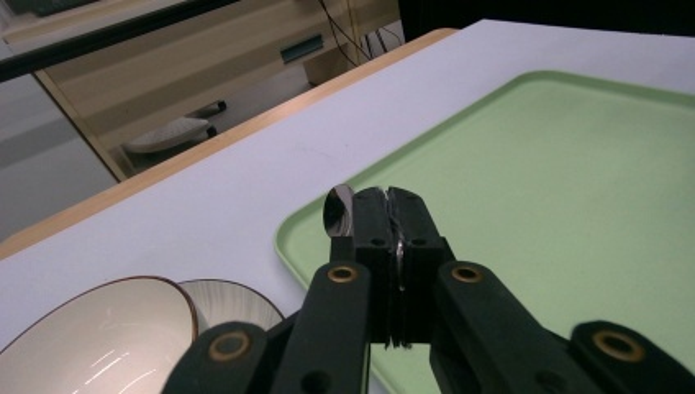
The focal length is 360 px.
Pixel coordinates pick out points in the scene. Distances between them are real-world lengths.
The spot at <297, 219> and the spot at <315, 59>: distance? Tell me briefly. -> My estimate is 174.4 centimetres.
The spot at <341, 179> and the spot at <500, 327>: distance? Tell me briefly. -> My estimate is 29.4 centimetres.
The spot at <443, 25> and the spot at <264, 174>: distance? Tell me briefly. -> My estimate is 120.5 centimetres.
